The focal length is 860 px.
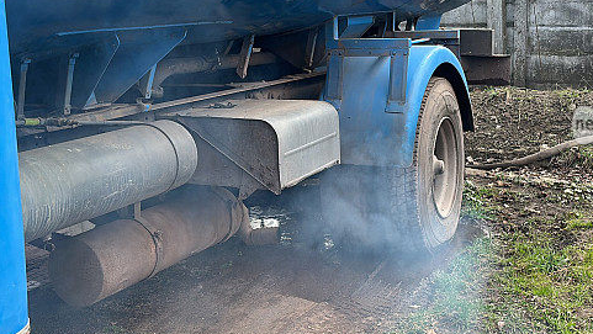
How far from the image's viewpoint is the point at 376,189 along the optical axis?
4.98m

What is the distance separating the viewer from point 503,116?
31.4ft

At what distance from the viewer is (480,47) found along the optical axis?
6613 mm

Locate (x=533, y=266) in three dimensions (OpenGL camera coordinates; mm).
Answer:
(1371, -579, -4944)

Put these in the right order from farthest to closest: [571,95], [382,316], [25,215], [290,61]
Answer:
1. [571,95]
2. [290,61]
3. [382,316]
4. [25,215]

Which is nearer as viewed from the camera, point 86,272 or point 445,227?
point 86,272

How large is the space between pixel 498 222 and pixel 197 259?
210cm

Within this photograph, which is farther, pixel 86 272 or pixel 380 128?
pixel 380 128

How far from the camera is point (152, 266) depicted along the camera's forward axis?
12.7 ft

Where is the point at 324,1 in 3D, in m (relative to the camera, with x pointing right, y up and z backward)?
(0.15, 0.87, -4.49)

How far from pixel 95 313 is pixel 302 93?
1.75 m

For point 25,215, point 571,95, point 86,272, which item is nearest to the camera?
point 25,215

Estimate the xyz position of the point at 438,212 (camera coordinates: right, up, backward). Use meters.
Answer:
(0.90, -0.29, -5.44)

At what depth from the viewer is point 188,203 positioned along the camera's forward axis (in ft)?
14.0

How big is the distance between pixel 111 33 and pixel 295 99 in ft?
6.15

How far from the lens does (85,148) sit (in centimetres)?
330

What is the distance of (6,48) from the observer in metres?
2.26

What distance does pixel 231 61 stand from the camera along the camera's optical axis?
4.62 meters

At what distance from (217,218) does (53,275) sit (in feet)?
3.13

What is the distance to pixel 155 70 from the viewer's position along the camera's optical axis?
158 inches

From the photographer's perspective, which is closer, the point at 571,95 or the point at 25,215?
the point at 25,215

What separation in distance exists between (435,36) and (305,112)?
6.93 feet

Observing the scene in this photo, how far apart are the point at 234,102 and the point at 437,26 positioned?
10.8 ft
